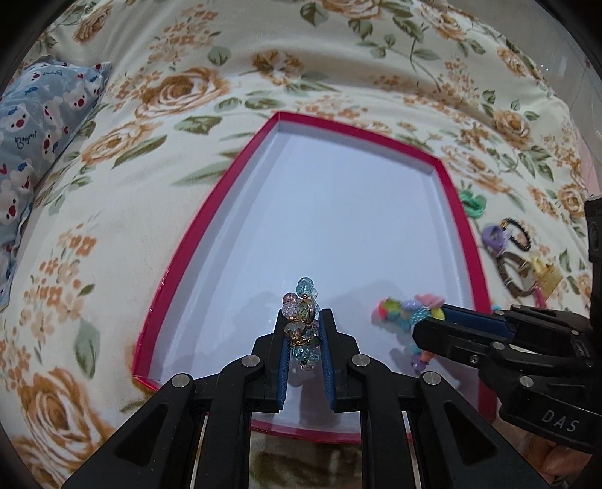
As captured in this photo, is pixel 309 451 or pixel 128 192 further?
pixel 128 192

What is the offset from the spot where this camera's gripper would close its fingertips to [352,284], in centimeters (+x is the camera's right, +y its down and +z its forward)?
(3.3, -1.6, 2.7)

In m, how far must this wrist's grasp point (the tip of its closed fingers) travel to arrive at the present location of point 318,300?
0.02

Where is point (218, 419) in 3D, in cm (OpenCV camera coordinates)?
(-2.4, 4.6, 5.0)

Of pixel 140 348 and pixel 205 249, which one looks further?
pixel 205 249

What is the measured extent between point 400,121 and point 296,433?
440mm

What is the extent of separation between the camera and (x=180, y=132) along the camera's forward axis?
0.27m

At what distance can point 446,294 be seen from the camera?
163mm

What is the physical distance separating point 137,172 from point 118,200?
0.05 m

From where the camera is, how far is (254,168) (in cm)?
20.5

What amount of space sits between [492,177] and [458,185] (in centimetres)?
12.5

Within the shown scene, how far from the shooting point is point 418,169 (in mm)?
255

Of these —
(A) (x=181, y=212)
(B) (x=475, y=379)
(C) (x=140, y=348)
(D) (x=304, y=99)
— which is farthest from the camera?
(D) (x=304, y=99)

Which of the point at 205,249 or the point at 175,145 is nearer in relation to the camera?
the point at 205,249

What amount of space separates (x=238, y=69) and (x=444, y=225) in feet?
1.43

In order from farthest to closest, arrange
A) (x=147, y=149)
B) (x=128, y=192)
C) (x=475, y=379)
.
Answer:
(x=147, y=149), (x=128, y=192), (x=475, y=379)

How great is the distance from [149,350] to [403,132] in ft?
1.33

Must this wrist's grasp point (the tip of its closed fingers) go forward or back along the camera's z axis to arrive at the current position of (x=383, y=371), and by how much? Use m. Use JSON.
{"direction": "back", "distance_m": 0.060}

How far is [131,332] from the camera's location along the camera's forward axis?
127 millimetres

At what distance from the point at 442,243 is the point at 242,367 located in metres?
0.20

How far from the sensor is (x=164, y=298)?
108 millimetres

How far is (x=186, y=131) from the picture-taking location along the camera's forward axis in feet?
0.89

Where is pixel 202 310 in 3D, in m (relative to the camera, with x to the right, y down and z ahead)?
(-0.063, 0.032, 0.130)

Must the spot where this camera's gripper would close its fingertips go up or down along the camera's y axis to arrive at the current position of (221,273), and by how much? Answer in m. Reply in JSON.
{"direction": "up", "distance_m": 0.024}

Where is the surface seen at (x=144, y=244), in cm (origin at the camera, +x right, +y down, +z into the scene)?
(-13.7, -1.1, 16.3)

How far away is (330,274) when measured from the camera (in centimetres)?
15.8

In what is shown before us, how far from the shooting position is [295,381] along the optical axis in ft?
0.38
